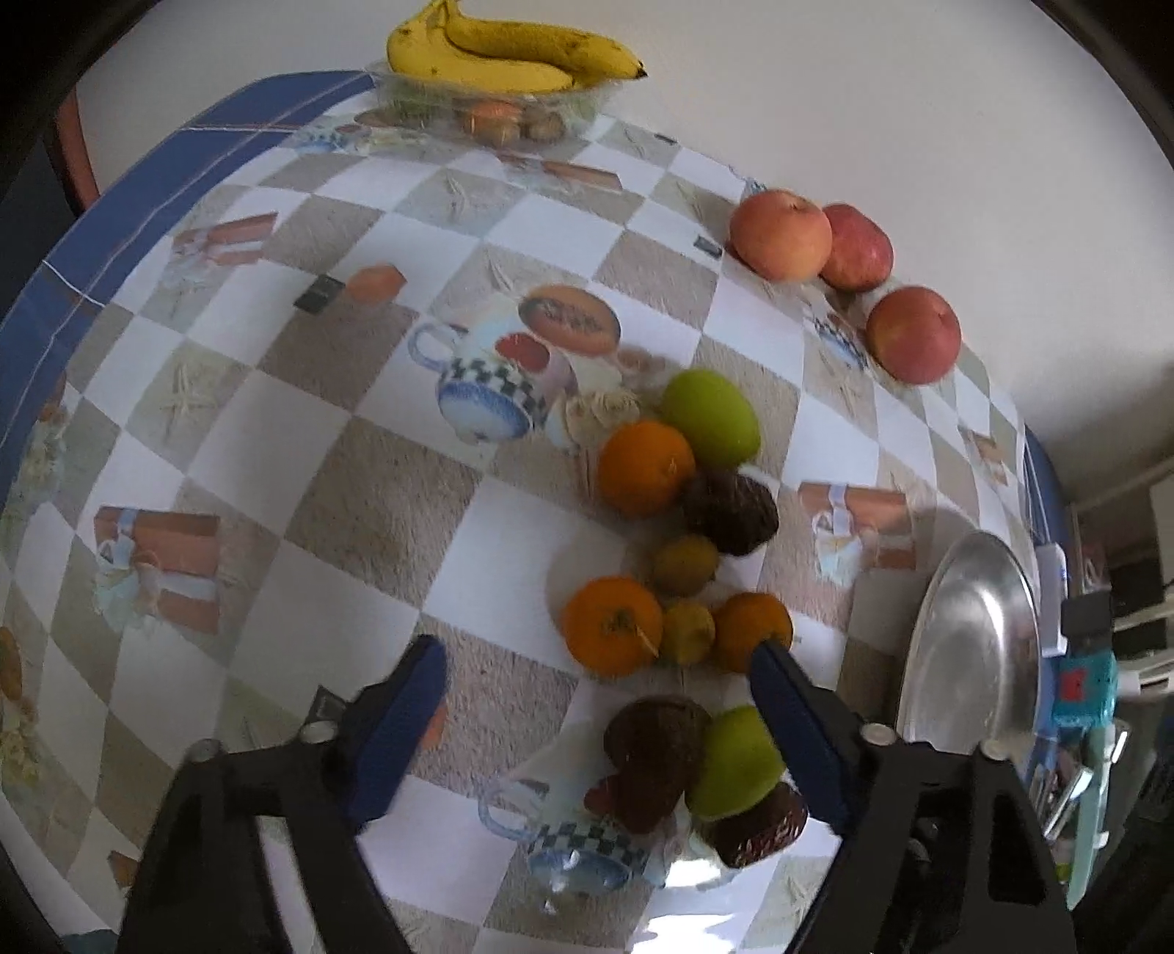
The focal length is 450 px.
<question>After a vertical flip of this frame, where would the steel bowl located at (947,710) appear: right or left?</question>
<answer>right</answer>
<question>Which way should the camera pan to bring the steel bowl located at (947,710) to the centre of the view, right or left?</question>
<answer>right</answer>
